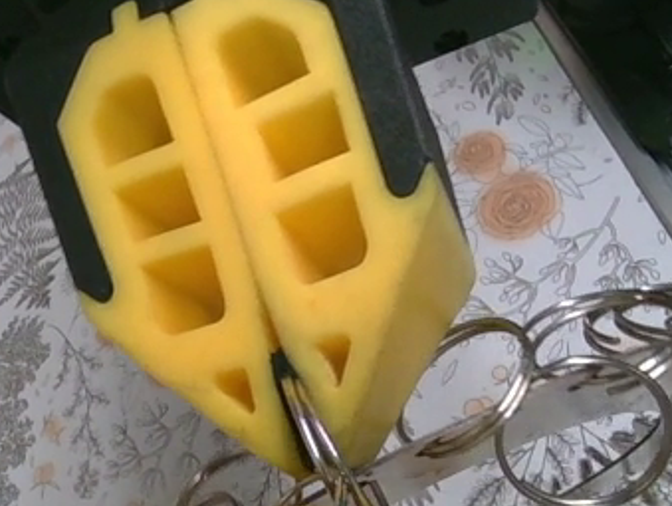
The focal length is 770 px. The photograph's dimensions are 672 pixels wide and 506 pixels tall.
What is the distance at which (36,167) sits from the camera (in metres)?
0.104

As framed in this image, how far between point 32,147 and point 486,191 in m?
0.331

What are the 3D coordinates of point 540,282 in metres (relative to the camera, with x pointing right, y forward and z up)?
(0.094, 0.375, -0.014)

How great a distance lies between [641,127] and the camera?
0.388m

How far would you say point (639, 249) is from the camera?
36.6cm

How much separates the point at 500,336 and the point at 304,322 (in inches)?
11.25

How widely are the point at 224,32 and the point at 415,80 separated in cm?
2.5

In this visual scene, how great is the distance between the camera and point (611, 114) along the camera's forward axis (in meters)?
0.408

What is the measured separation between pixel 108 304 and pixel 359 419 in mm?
37

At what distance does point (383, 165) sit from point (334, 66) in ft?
0.045

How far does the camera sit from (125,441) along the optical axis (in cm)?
42.0

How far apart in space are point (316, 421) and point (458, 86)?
385 millimetres

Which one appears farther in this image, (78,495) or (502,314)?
(78,495)

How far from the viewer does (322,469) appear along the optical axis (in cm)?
9.6

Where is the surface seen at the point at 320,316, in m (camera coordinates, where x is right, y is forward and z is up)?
(-0.002, 0.096, -0.008)

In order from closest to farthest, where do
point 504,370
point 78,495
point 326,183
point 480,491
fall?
point 326,183 → point 480,491 → point 504,370 → point 78,495

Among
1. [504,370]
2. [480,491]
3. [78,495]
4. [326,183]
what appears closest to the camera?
[326,183]

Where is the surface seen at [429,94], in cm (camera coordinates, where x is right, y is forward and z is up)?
(5.2, 46.2, 9.1)

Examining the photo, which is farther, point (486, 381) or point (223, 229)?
point (486, 381)

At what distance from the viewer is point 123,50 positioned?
0.336 ft

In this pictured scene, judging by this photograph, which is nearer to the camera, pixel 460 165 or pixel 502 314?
pixel 502 314

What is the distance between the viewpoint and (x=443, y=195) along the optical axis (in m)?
0.096

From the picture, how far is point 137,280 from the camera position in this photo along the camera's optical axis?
10.1cm
